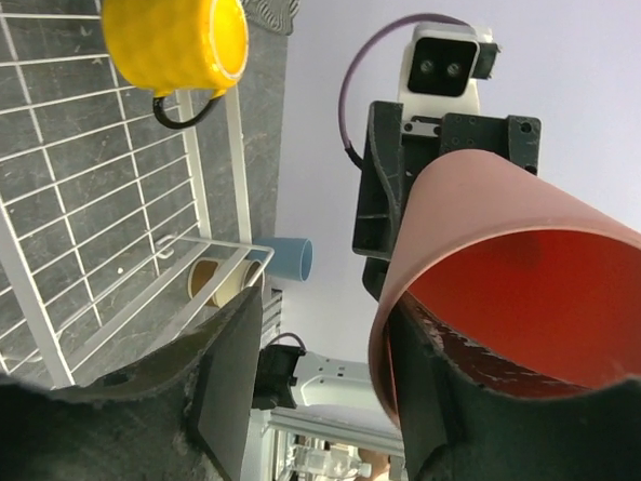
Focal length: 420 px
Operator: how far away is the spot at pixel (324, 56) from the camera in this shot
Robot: Looks like 861 mm.
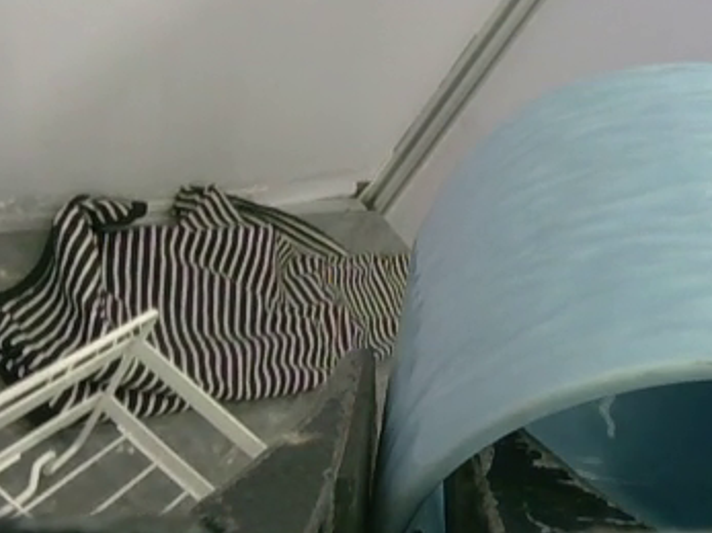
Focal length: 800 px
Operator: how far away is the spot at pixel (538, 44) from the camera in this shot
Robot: Looks like 882 mm.
